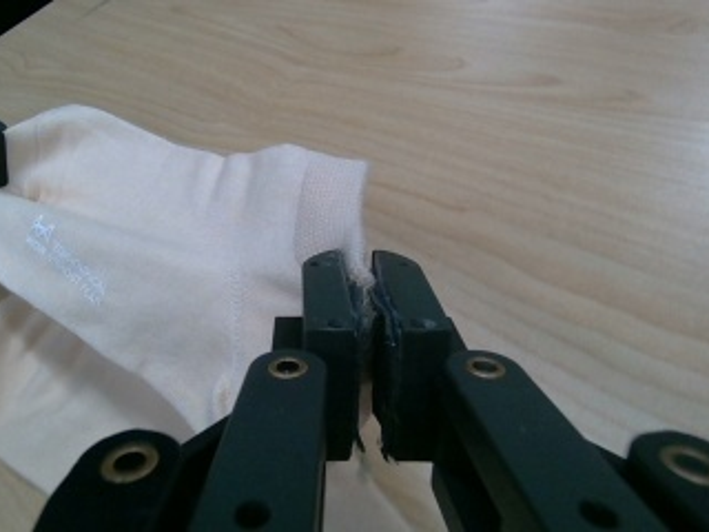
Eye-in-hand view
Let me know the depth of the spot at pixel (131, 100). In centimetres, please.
roughly 31.0 cm

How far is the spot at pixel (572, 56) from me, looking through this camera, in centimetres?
roughly 25.4 cm

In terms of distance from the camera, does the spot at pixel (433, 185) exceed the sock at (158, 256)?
yes

